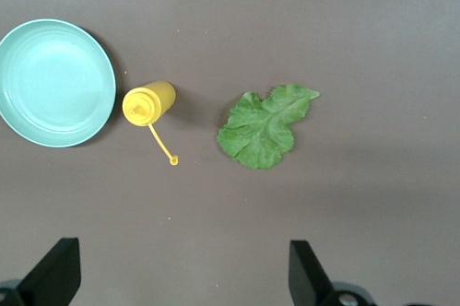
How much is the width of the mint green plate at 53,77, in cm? About 19.9 centimetres.
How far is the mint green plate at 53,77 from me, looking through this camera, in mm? About 565 millimetres.
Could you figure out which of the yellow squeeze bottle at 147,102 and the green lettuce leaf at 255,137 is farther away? The green lettuce leaf.
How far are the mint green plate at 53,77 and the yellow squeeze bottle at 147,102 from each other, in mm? About 234 millimetres.
